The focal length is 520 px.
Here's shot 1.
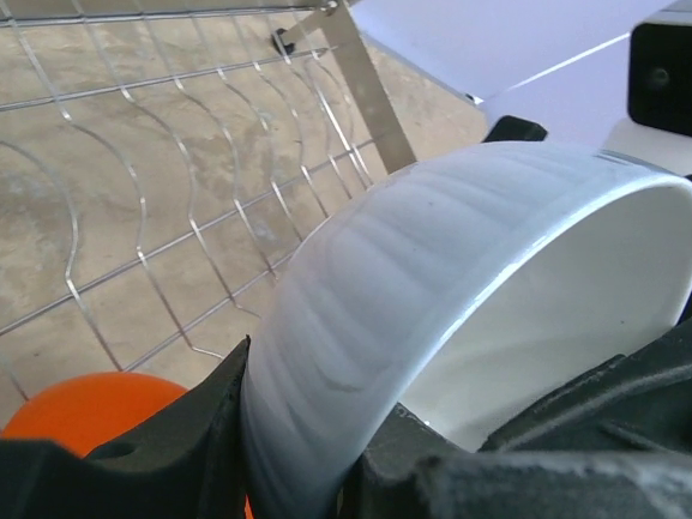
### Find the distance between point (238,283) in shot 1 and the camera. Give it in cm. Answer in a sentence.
Looking through the camera, point (238,283) in shot 1 is about 35.2cm away.

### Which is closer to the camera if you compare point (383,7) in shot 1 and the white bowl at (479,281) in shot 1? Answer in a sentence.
Comparing point (383,7) in shot 1 with the white bowl at (479,281) in shot 1, the nearer to the camera is the white bowl at (479,281) in shot 1.

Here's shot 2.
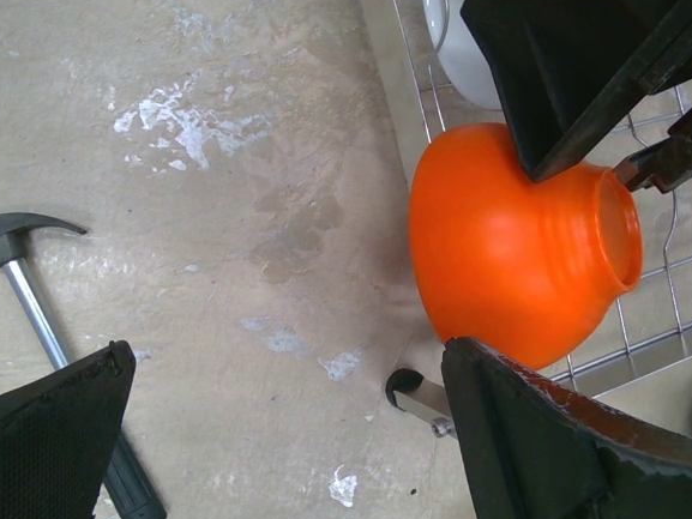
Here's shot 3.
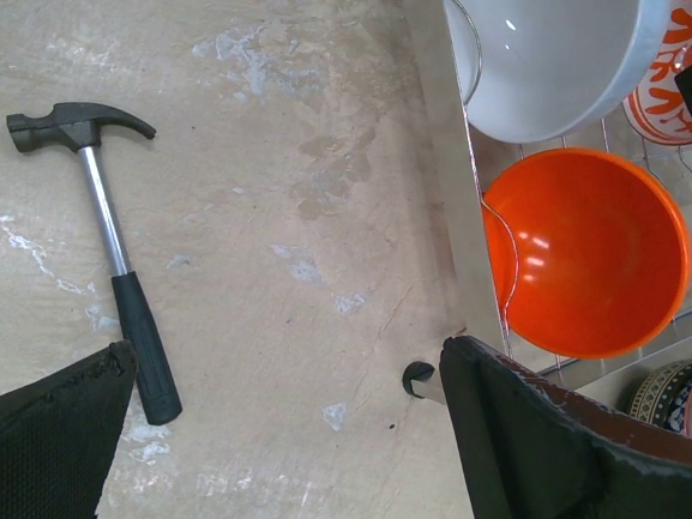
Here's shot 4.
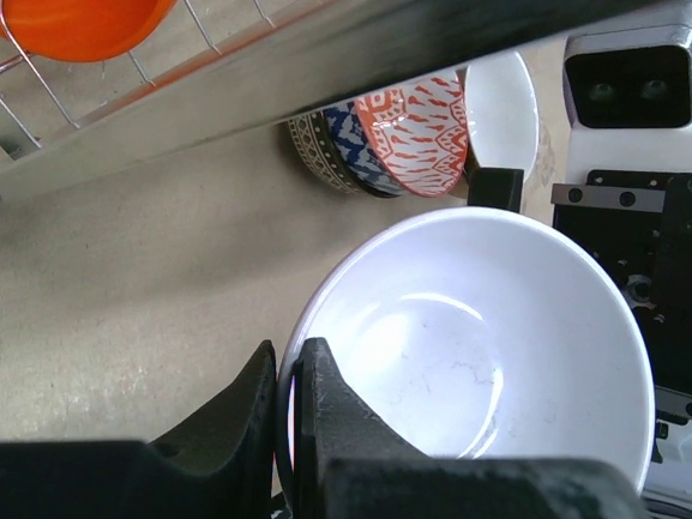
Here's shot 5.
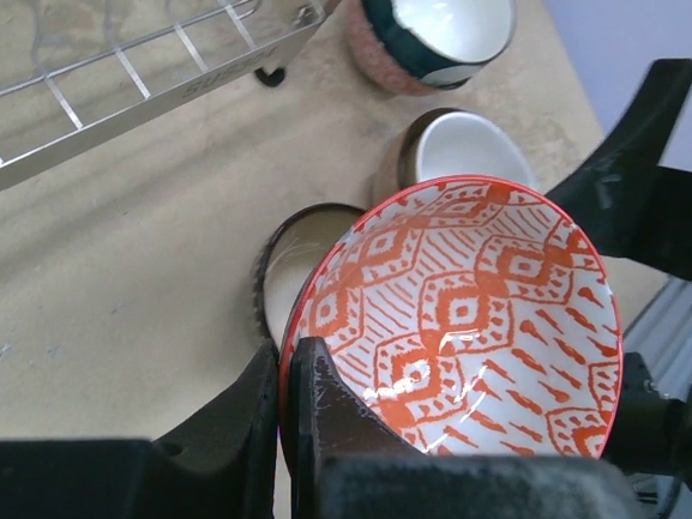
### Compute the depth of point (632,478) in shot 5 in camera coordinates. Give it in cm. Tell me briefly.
The camera is separated from point (632,478) in shot 5 by 47.6cm.

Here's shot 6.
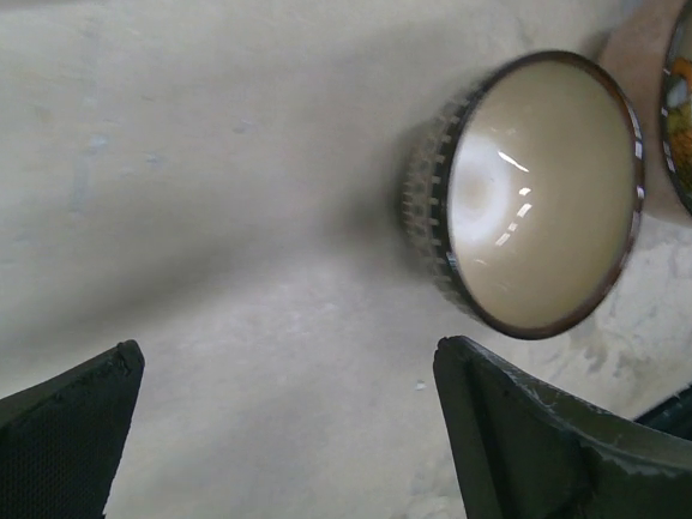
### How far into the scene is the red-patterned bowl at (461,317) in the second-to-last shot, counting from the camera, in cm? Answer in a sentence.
The estimated depth of the red-patterned bowl at (461,317) in the second-to-last shot from the camera is 18.3cm.

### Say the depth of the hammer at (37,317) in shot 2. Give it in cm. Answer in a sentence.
The camera is separated from the hammer at (37,317) in shot 2 by 22.7cm.

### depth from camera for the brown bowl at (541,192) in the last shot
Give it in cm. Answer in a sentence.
From the lens, the brown bowl at (541,192) in the last shot is about 25.7cm away.

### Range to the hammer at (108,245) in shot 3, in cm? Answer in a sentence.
The range from the camera to the hammer at (108,245) in shot 3 is 25.0cm.

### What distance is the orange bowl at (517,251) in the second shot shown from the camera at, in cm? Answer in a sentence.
The orange bowl at (517,251) in the second shot shown is at a depth of 18.2cm.

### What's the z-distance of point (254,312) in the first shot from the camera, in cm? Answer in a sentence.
The z-distance from the camera to point (254,312) in the first shot is 35.7cm.

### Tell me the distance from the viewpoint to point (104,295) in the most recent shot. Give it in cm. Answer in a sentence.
The z-distance from the camera to point (104,295) in the most recent shot is 18.5cm.

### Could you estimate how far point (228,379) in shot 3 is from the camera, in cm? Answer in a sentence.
From where the picture was taken, point (228,379) in shot 3 is about 28.7cm away.

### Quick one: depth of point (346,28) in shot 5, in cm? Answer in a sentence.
The range from the camera to point (346,28) in shot 5 is 41.8cm.

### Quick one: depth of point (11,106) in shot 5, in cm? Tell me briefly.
Point (11,106) in shot 5 is at a depth of 26.2cm.

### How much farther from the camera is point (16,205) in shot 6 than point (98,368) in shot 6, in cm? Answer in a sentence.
The range offset of point (16,205) in shot 6 beyond point (98,368) in shot 6 is 4.9cm.

